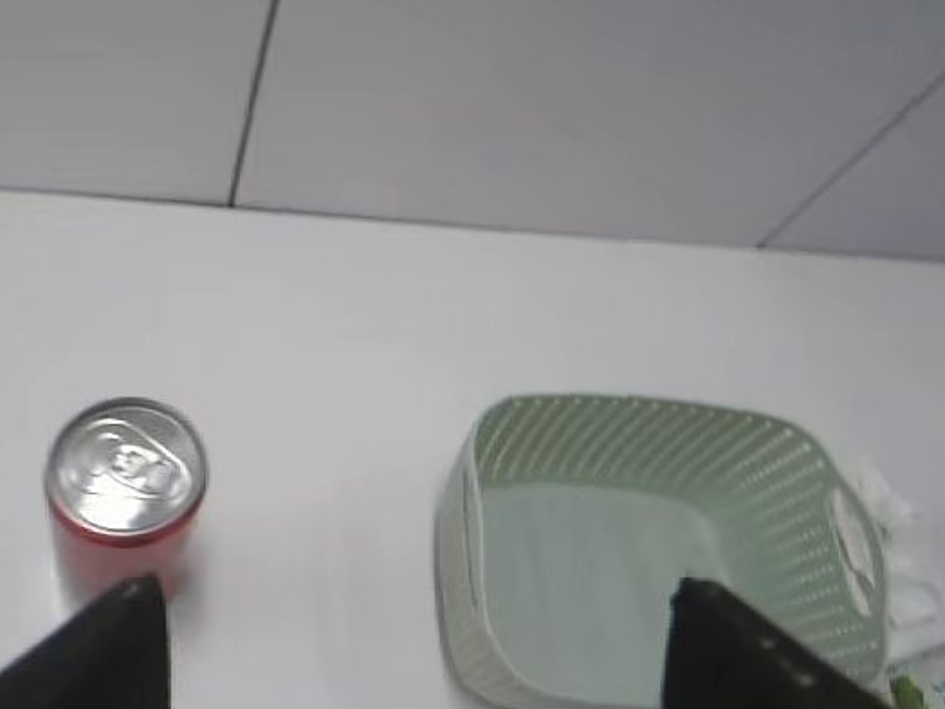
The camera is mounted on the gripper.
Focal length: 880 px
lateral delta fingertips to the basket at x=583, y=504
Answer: Estimate: 0.108 metres to the right.
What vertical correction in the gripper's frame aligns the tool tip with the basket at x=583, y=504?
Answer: Go 0.175 metres down.
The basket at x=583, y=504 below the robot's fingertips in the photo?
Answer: No.
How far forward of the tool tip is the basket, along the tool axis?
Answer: 0.391 metres in the pointing direction.
